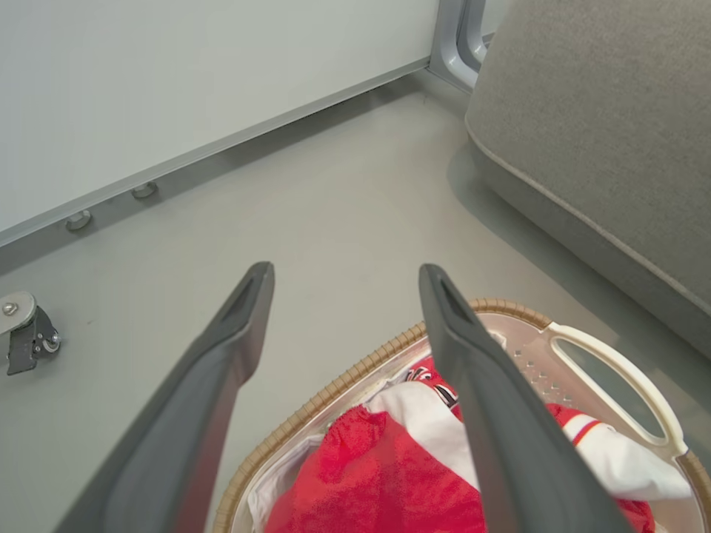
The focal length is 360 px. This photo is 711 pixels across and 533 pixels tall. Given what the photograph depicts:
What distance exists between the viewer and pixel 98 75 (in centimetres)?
35.8

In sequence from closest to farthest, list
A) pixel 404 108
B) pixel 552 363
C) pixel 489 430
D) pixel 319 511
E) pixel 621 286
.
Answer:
pixel 489 430 < pixel 319 511 < pixel 552 363 < pixel 621 286 < pixel 404 108

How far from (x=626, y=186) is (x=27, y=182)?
0.638 m

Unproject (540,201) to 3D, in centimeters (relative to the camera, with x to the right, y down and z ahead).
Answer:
(21.8, -7.7, 43.2)

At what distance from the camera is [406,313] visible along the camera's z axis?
45.3 centimetres

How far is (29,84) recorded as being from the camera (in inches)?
12.77

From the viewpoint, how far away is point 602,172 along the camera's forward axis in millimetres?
351

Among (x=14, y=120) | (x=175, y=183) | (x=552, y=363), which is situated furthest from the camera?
(x=175, y=183)

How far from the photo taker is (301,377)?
40.6 centimetres

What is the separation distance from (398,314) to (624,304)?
0.288 m

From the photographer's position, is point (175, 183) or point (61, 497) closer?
point (61, 497)

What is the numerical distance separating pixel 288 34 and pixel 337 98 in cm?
14.4

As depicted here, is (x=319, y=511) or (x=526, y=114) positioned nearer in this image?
(x=319, y=511)

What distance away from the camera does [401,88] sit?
0.725 metres

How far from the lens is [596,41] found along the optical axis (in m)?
0.304

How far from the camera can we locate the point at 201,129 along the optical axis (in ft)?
1.567

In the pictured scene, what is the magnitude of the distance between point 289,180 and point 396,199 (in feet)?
0.572

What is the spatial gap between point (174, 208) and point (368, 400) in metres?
0.430

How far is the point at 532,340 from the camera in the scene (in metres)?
0.300

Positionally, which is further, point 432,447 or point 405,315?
point 405,315

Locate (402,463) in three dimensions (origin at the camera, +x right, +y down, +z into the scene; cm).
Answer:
(2.7, 11.4, 21.2)

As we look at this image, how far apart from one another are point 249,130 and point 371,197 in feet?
0.688

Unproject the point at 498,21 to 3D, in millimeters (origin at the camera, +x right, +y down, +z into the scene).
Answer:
(283, -484, 693)
